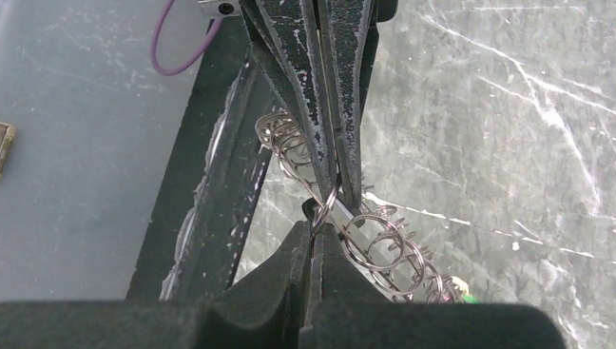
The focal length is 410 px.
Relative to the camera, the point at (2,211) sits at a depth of 55.6 centimeters.
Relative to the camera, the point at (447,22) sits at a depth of 41.6 centimeters.
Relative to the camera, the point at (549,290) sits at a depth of 34.1 centimeters.
